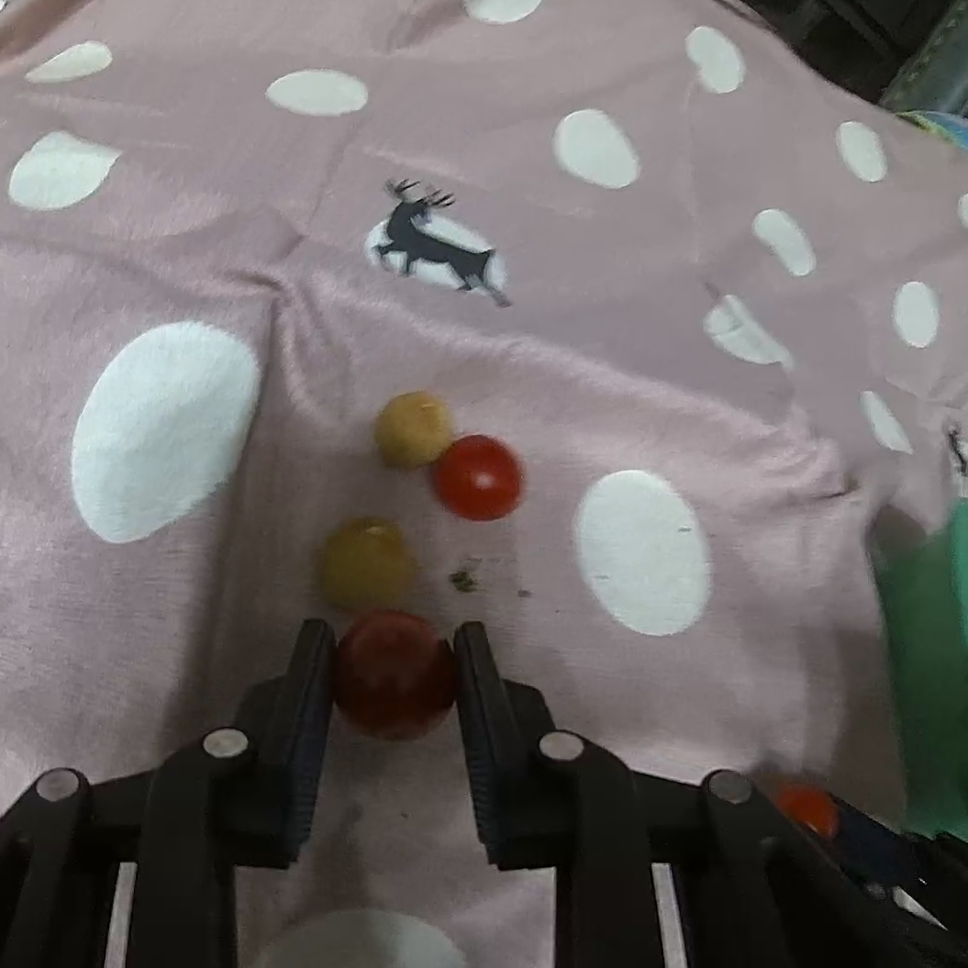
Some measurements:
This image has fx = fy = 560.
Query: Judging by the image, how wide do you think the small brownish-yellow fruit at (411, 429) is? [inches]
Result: 1.0 inches
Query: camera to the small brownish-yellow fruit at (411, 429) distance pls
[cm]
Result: 17.5 centimeters
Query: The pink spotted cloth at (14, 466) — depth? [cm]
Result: 14.7 centimeters
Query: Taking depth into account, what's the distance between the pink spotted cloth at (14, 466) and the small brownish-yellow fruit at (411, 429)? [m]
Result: 0.129 meters
